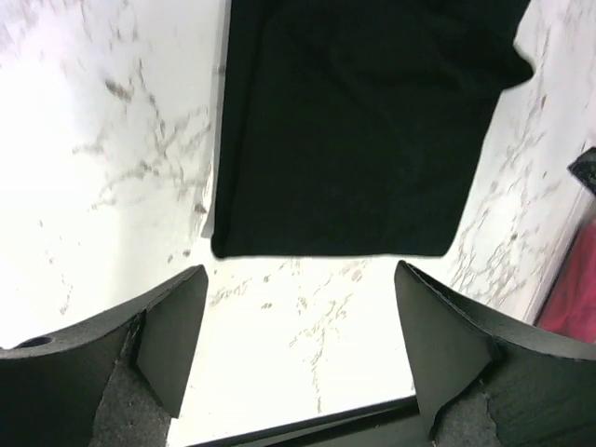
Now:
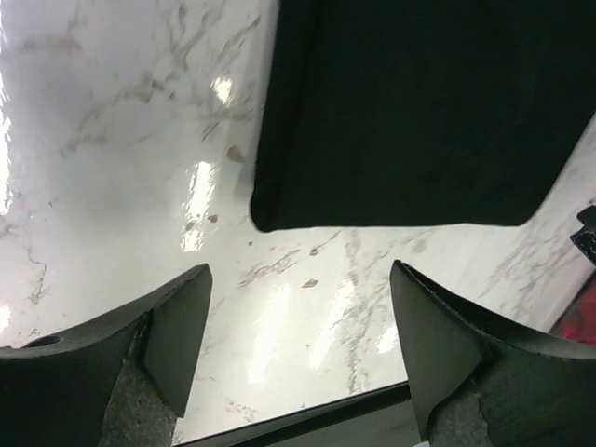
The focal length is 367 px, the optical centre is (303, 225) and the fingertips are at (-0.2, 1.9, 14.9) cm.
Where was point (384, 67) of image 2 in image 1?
[297, 147]
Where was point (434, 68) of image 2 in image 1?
[336, 145]
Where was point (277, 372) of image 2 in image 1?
[249, 386]
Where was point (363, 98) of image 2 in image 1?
[285, 167]
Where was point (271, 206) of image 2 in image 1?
[225, 235]
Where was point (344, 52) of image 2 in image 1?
[268, 140]
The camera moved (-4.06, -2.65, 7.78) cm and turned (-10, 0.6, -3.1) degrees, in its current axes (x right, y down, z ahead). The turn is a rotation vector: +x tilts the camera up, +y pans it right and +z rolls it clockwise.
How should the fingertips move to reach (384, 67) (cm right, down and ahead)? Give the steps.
Match in image 1: (297, 147)
Lens distortion: small
Corrected for the turn = (297, 147) rotated by (10, -0.6, 3.1) degrees = (299, 76)
Shift in x = 299 - 384 = -85 px
Pixels from centre = 299 - 303 = -4 px
Depth = (focal length × move right - pixels from centre × move ahead) / shift = (367 × (-4.06) - (-4) × 7.78) / (-85) = (-1490.02 - (-31.12)) / (-85) = -1458.9 / (-85) = 17.2 cm
Right of the camera = (x - centre x) × depth / focal length = (384 - 303) × 17.2 / 367 = 3.8 cm
Down from the camera = (y - centre y) × depth / focal length = (67 - 225) × 17.2 / 367 = -7.4 cm
From the fingertips = (right, down, depth) - fingertips = (3.8, -7.4, 17.2) - (-0.2, 1.9, 14.9) = (4.0, -9.3, 2.3) cm
Between the fingers? no
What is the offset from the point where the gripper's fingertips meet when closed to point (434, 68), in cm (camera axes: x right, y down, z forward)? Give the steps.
Match in image 1: (336, 145)
Lens distortion: small
Corrected for the turn = (336, 145) rotated by (10, -0.6, 3.1) degrees = (340, 77)
Shift in x = 340 - 434 = -94 px
Pixels from centre = 340 - 303 = 37 px
Depth = (focal length × move right - pixels from centre × move ahead) / shift = (367 × (-4.06) - 37 × 7.78) / (-94) = (-1490.02 - 287.86) / (-94) = -1777.88 / (-94) = 18.9 cm
Right of the camera = (x - centre x) × depth / focal length = (434 - 303) × 18.9 / 367 = 6.7 cm
Down from the camera = (y - centre y) × depth / focal length = (68 - 225) × 18.9 / 367 = -8.1 cm
From the fingertips = (right, down, depth) - fingertips = (6.7, -8.1, 18.9) - (-0.2, 1.9, 14.9) = (6.9, -10.0, 4.0) cm
Between the fingers? no
